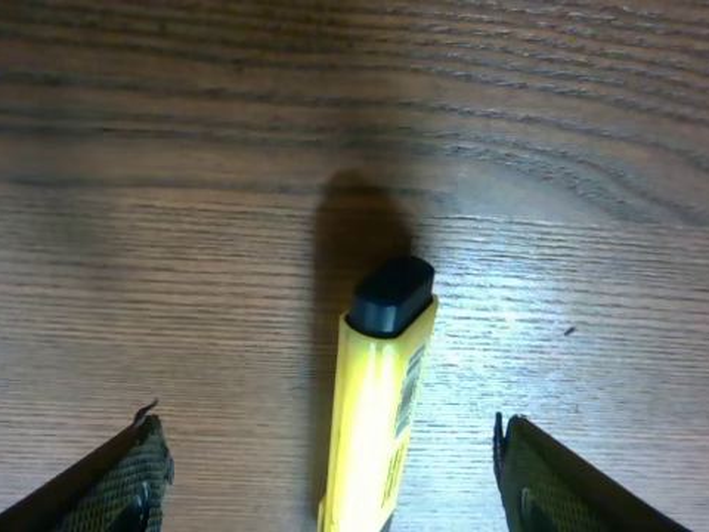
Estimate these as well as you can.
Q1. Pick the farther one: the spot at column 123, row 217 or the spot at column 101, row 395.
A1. spot at column 101, row 395

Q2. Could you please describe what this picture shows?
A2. A slim yellow object with a black end and a printed label is on a dark wood-grain surface, with the dark tips of a gripper on either side of it.

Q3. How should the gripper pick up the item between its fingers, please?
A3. Gently, by its long sides.

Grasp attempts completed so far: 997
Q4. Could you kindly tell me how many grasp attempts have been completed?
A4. So far, 997 grasp attempts have been completed.

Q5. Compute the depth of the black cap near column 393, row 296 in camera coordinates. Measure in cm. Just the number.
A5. 9.7

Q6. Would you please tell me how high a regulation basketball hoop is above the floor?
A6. 10 feet (about 3.05 metres).

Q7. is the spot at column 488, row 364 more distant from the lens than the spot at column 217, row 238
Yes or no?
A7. Yes.

